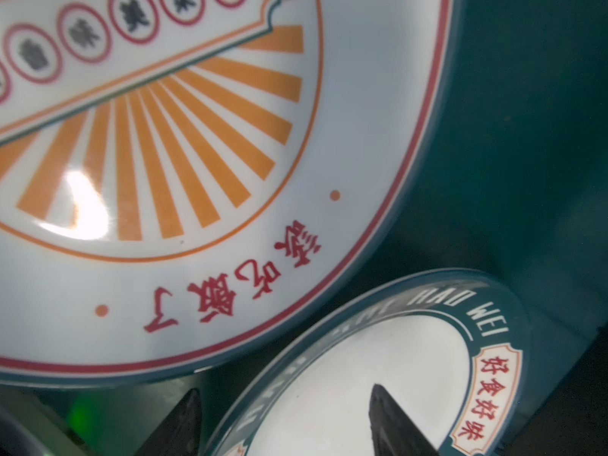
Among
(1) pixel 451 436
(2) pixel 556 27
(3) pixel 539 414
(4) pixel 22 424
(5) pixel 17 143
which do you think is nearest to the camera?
(5) pixel 17 143

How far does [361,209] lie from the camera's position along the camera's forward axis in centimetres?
9.6

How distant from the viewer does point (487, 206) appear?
140mm

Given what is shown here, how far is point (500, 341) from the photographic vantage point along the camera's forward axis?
0.146m

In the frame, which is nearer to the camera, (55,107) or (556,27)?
(55,107)

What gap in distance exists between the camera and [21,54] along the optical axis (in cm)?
6.4

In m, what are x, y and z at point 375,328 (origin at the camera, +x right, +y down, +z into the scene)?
(0.033, 0.045, 0.120)

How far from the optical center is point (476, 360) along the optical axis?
149 millimetres

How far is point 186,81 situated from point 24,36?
38 millimetres

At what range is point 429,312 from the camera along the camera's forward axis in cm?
12.4

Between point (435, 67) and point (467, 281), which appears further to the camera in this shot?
point (467, 281)

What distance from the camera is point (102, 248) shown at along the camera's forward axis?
78mm

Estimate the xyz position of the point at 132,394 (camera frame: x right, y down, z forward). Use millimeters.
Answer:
(-76, 68, 102)

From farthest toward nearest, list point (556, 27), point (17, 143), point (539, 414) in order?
point (539, 414) → point (556, 27) → point (17, 143)

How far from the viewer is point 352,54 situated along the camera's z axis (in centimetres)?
8.9

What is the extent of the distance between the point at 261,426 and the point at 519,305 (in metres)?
0.140

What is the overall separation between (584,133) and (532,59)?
55 millimetres

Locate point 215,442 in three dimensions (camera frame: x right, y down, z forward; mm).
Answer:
(-32, 73, 85)

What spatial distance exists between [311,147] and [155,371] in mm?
90

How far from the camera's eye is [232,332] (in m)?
0.088

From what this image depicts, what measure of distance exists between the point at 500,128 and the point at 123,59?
0.503 ft

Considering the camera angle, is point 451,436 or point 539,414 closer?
point 451,436

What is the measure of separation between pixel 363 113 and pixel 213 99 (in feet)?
0.165
